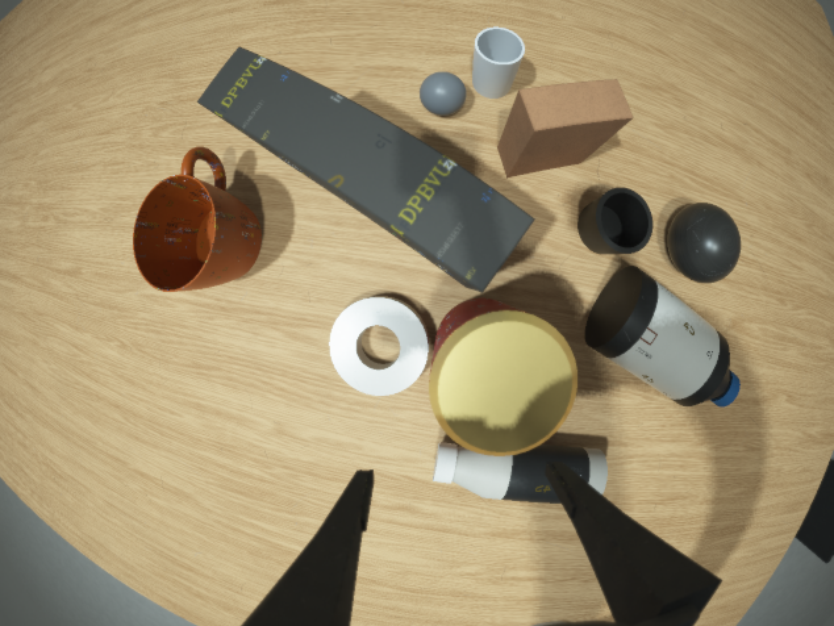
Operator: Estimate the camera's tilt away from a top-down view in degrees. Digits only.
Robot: 7
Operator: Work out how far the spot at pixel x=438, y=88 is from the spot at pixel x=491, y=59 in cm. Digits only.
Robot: 6.1
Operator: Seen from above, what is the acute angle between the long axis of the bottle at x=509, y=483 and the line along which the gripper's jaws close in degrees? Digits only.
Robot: 9
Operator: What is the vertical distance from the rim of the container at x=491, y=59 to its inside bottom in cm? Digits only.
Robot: 5.1
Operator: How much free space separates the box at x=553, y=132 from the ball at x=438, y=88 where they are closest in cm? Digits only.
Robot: 3.8
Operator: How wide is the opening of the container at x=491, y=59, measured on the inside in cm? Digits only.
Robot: 3.0
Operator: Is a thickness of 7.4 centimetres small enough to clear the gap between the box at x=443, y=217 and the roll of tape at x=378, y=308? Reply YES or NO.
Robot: NO
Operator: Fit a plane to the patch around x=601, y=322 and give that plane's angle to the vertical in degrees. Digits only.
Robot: 0
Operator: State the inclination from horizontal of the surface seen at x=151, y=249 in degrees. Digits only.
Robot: 88
